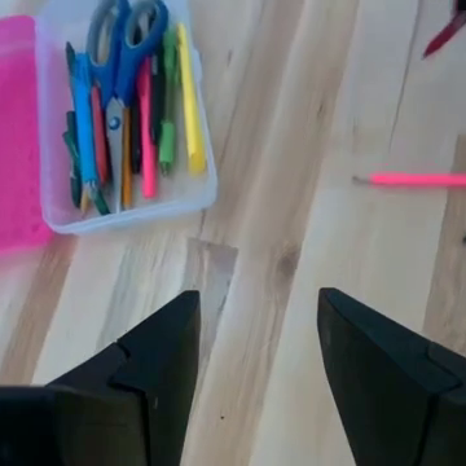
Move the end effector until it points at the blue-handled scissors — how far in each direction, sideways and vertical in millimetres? 97 to the left and 78 up
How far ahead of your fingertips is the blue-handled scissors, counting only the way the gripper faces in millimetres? 279
